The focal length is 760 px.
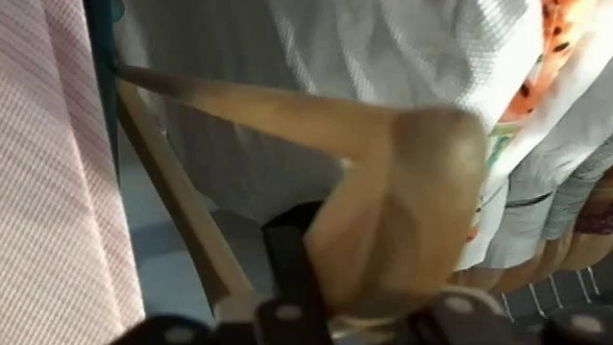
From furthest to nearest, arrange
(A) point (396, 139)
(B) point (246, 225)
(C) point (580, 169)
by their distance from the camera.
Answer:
(B) point (246, 225), (C) point (580, 169), (A) point (396, 139)

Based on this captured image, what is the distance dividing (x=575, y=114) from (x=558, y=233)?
10.0 cm

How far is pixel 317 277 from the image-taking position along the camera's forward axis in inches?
5.90

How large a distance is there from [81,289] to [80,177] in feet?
0.09

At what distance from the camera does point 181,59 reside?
2.051 feet

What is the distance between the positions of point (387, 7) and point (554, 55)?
0.08 meters

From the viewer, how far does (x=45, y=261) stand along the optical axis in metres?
0.18

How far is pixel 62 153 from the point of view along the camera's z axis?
0.18 meters

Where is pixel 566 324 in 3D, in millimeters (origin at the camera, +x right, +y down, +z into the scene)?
(42, 25, 132)

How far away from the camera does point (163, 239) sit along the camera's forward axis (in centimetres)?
72.5

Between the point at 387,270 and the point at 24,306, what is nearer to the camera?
the point at 387,270

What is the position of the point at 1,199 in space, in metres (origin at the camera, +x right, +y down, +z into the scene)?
(-0.074, 0.006, 0.178)

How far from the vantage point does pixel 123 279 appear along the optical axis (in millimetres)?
191

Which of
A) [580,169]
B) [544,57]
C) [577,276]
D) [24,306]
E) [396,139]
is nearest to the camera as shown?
[396,139]

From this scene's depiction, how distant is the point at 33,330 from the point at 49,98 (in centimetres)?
5.7

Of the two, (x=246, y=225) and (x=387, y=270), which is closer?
(x=387, y=270)

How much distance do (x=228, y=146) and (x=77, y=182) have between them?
407 mm

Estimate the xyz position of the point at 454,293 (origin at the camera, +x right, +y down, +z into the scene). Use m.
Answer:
(0.028, 0.023, 0.151)

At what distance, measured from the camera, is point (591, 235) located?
1.699ft

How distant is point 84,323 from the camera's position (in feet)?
0.60

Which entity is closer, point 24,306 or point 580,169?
point 24,306

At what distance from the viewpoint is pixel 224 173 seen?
1.984ft
